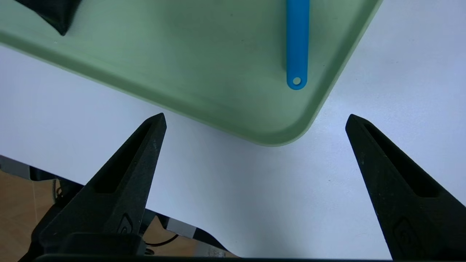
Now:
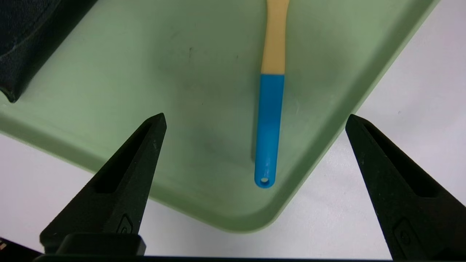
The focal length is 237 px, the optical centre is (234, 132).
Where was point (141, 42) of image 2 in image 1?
out of view
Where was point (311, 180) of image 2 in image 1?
[343, 88]
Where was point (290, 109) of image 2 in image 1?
[319, 11]
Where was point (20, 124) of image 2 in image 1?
[72, 60]
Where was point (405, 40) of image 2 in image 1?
out of view
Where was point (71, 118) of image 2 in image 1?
[115, 49]
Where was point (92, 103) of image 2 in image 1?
[133, 30]
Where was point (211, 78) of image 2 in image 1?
out of view
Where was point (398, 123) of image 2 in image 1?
[433, 12]
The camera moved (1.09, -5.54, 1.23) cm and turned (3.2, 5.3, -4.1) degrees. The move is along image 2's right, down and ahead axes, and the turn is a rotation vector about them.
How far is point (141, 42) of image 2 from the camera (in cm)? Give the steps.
Same point in image 1: out of view, so can't triangulate
Depth by eye ≈ 15.0 cm
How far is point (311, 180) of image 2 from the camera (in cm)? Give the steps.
Same point in image 1: (343, 88)
Lens distortion: small
With the camera's turn undone = (343, 88) rotated by (-3.2, -5.3, 4.1) degrees = (319, 110)
Disparity in y = 110 - 180 = -70 px
Pixels from centre = 110 - 132 = -22 px
Depth = (focal length * move down - pixels from centre * move ahead) / disparity = (237 * (-5.54) - (-22) * 1.23) / (-70) = (-1312.98 - (-27.06)) / (-70) = -1285.92 / (-70) = 18.4 cm
